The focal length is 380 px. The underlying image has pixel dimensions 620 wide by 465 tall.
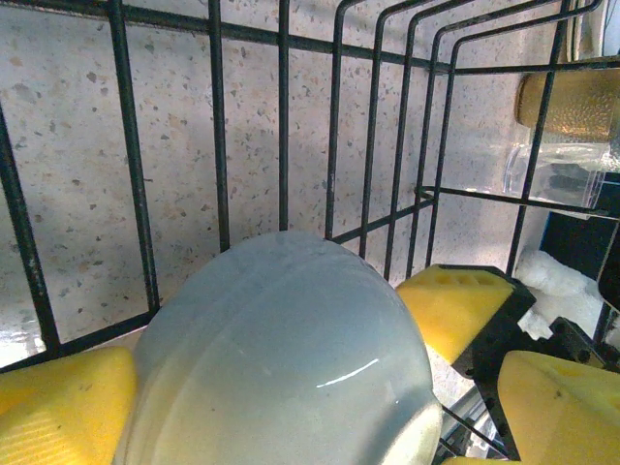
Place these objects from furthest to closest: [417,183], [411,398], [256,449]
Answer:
[417,183]
[411,398]
[256,449]

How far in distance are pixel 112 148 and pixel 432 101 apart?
20.3 cm

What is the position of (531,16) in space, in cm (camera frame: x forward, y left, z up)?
(34.0, -20.2, 19.6)

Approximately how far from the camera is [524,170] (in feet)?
1.376

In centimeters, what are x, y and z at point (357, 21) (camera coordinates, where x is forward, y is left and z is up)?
(17.7, -2.3, 9.9)

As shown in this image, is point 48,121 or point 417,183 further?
point 417,183

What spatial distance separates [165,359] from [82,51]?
8.5 centimetres

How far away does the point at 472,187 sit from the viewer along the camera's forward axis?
1.102 ft

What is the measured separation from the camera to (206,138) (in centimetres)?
13.5

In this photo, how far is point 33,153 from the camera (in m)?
0.099

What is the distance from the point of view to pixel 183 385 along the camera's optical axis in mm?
85

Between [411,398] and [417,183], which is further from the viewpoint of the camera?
[417,183]

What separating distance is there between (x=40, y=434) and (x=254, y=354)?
0.041 meters

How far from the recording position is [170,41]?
117 millimetres

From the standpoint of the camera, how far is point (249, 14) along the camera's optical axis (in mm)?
135

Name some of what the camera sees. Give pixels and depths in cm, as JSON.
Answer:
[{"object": "bowl", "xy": [281, 359], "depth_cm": 8.7}]

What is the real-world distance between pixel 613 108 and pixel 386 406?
34.3cm

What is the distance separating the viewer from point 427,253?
0.280m
